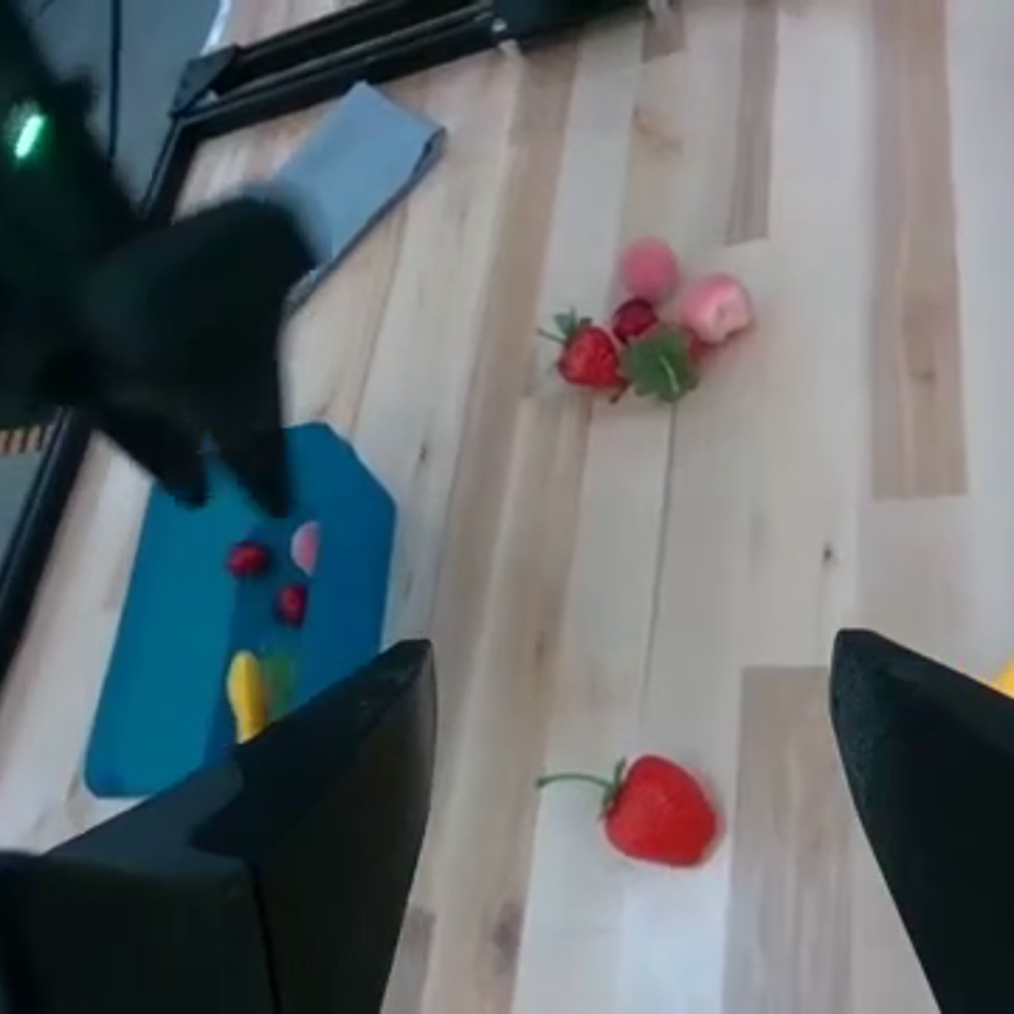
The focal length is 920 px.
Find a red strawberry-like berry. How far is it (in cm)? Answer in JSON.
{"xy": [657, 804], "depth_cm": 35.3}
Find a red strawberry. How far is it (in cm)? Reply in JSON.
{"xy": [249, 559], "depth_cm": 52.2}
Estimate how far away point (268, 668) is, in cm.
49.8
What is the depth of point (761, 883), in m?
0.353
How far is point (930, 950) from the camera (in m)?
0.084
